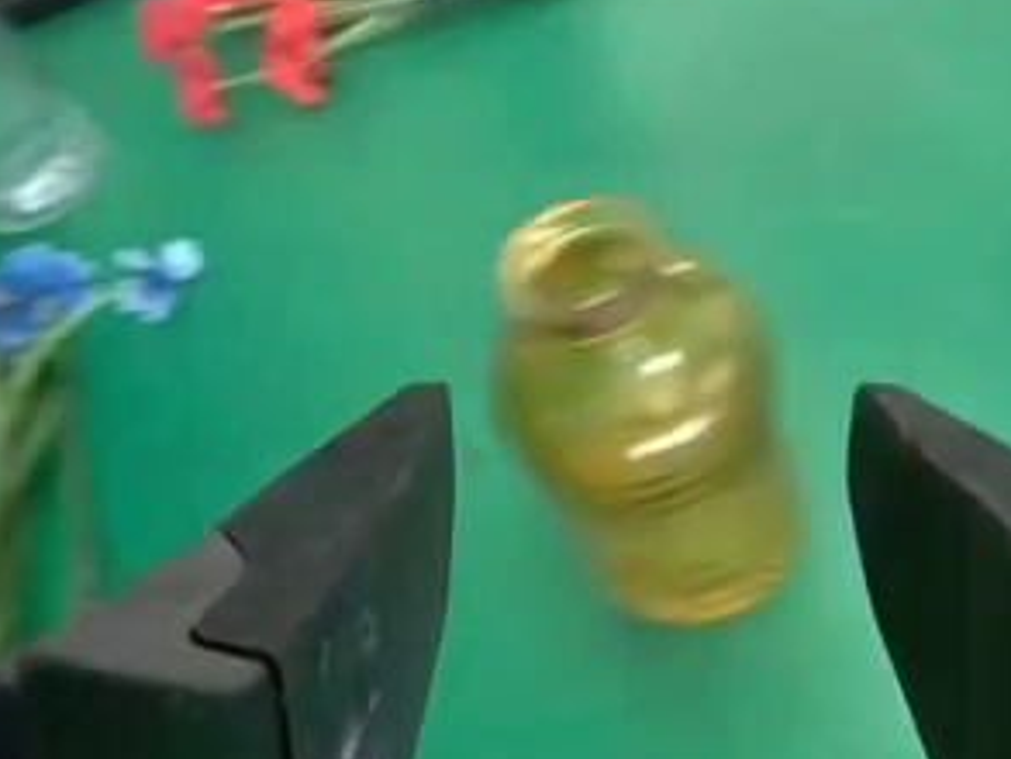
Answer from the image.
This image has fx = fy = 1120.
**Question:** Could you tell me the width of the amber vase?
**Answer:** The amber vase: about 5.9 centimetres.

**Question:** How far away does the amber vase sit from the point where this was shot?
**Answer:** Close to 23.3 centimetres.

